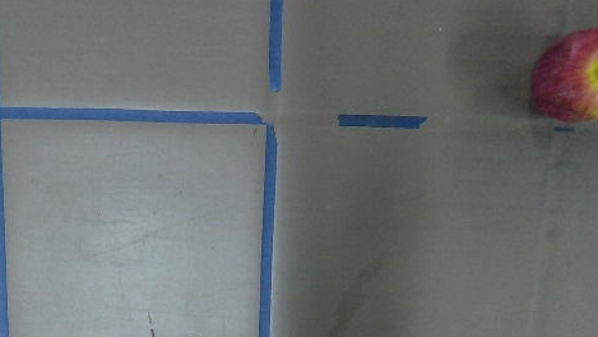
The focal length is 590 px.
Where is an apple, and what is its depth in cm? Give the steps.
Location: (587, 77)
Edges: (587, 29), (587, 119)
Size in pixels = 119 - 29 = 90 px
True size: about 6.5 cm
Depth = focal length * true size / size in pixels = 590 * 6.5 / 90 = 42.6 cm
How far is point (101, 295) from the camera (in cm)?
53.4
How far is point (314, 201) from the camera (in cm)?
51.2
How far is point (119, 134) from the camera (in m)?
0.508
